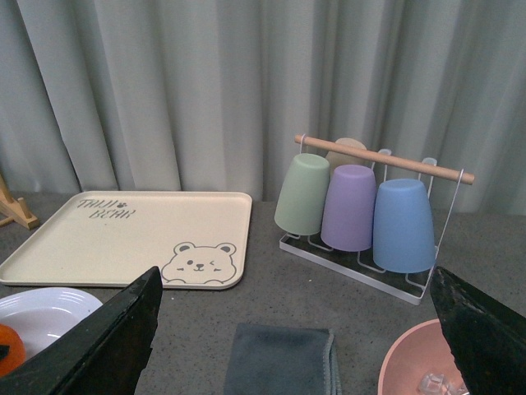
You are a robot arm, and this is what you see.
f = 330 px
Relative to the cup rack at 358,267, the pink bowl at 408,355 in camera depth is closer.
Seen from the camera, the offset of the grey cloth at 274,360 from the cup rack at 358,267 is 13.1 cm left, 7.9 cm down and 12.7 cm back.
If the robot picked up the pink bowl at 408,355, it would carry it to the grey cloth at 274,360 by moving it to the left in the frame.
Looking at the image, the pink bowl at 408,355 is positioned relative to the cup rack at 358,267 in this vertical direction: down.
